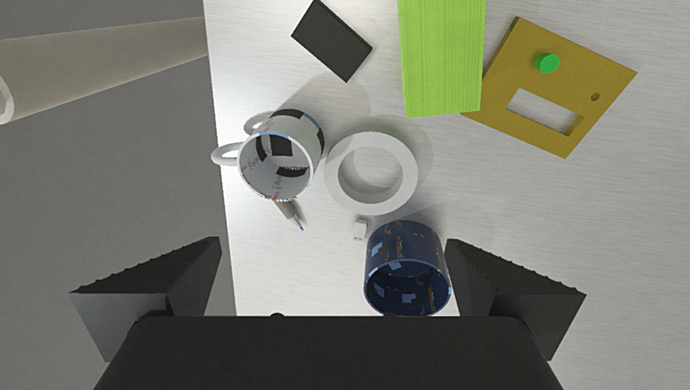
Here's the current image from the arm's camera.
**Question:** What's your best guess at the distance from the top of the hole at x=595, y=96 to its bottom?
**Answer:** About 4 millimeters

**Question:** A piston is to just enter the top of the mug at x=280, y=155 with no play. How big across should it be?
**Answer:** About 73 millimeters

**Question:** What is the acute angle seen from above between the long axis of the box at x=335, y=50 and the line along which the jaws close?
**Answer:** About 37 deg

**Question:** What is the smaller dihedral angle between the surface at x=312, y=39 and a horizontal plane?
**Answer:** About 0 deg

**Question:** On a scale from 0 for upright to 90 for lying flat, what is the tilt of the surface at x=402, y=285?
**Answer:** About 0 deg

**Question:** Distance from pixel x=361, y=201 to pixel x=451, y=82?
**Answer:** About 180 millimeters

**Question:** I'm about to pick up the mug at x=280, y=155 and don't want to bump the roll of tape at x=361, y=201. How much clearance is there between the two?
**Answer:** About 6 millimeters

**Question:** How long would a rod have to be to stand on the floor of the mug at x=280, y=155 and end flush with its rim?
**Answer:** About 69 millimeters

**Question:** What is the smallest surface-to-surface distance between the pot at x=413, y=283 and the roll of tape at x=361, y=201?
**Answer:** About 30 millimeters

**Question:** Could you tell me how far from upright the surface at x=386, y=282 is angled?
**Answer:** About 0 deg

